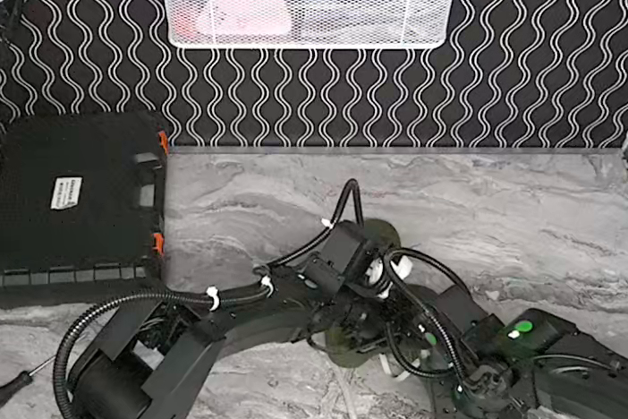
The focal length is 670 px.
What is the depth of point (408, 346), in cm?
85.1
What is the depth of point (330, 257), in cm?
78.9
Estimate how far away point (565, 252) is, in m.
1.10
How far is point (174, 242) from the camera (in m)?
1.10
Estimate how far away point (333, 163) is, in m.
1.22
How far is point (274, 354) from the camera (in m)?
0.97
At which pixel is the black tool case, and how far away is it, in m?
(77, 208), 1.059 m
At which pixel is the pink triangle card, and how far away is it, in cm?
(244, 3), 88.4 cm
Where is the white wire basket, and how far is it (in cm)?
(207, 8), 89.4 cm
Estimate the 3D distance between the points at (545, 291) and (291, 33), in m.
0.56
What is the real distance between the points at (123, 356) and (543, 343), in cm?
37.7
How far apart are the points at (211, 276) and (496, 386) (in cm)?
54.9
